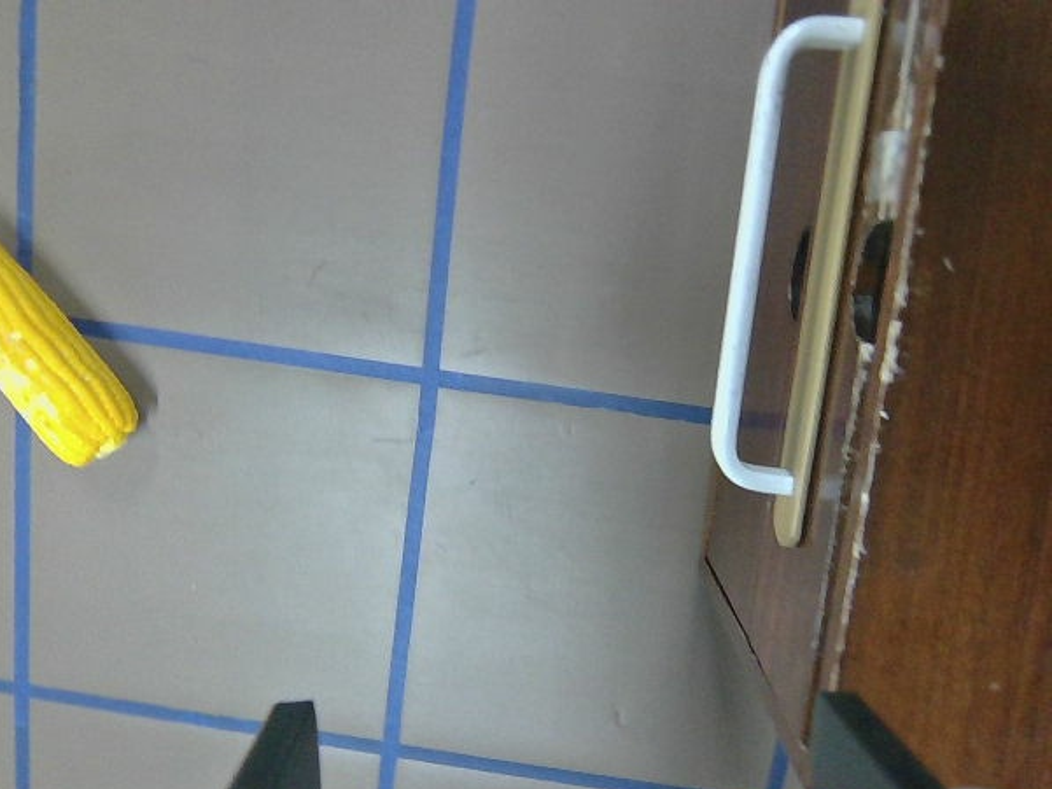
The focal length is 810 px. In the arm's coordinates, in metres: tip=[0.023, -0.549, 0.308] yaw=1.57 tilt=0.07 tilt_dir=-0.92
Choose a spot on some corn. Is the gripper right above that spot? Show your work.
Corn: pixel (55, 377)
Going straight down, the gripper lands at: (552, 437)
Error right in the image ≈ -0.268 m
Error up in the image ≈ 0.045 m
Image right, in the arm's axes = (cos(yaw), sin(yaw)) = (cos(1.57), sin(1.57)) = (0.001, 1.000)
Image up, in the arm's axes = (-sin(yaw), cos(yaw)) = (-1.000, 0.001)
Move = error right × image right + error up × image up = -0.268 × (0.001, 1.000) + 0.045 × (-1.000, 0.001) = (-0.045, -0.268) m
Goal = tip + move = (0.023, -0.549) + (-0.045, -0.268) = (-0.022, -0.817) m
Distance to move = √((-0.045)² + (-0.268)²) = 0.272 m
Lined up (within 0.02 m)? 0.272 ≥ 0.02, so no
